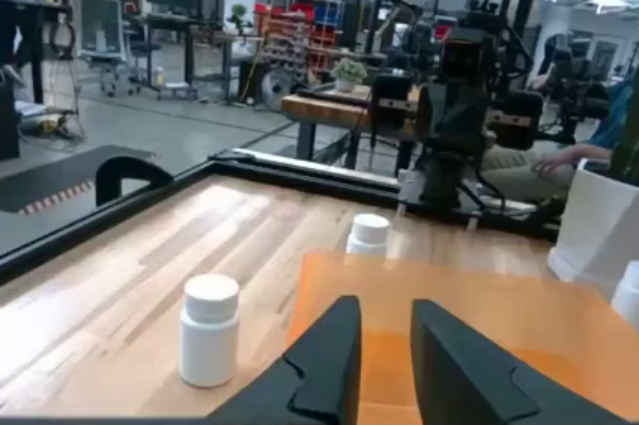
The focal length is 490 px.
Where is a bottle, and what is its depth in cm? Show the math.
Pixel: (211, 301)
Endpoints: (207, 387), (211, 275)
Size in the image = √((211 - 207)² + (387 - 275)²) = 112 px
Physical size ≈ 7.8 cm
Distance = focal length × physical size / size in the image = 490 × 7.8 / 112 = 34.1 cm
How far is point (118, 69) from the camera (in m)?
4.878
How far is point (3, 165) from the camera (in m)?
3.269
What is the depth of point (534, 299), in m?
0.433
